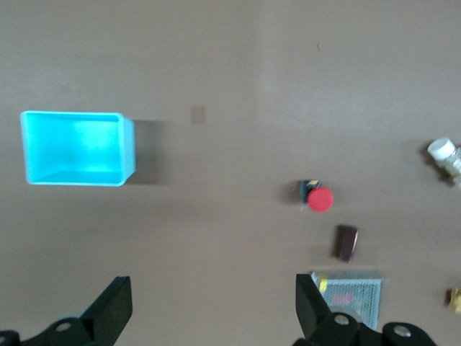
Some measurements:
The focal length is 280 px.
State the distance between the gripper fingertips and the red button @ 320,197.
Options: 14 centimeters | 30 centimeters
30 centimeters
